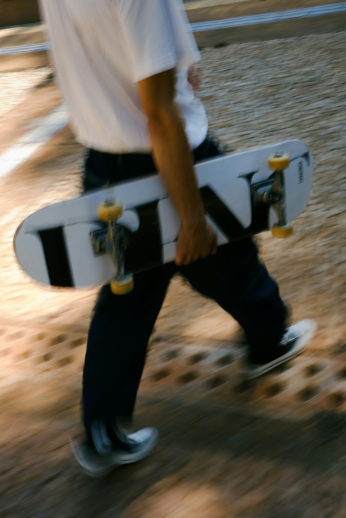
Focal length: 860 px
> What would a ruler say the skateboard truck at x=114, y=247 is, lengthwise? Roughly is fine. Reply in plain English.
Best guess, 0.2 m.
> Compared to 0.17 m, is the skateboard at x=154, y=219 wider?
yes
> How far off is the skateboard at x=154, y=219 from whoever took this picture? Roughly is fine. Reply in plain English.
The camera is 2.2 m from the skateboard at x=154, y=219.
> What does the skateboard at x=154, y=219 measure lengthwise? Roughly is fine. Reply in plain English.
Looks like 0.8 m.
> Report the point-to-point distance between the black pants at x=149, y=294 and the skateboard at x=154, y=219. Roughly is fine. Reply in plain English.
It comes to 0.2 m.
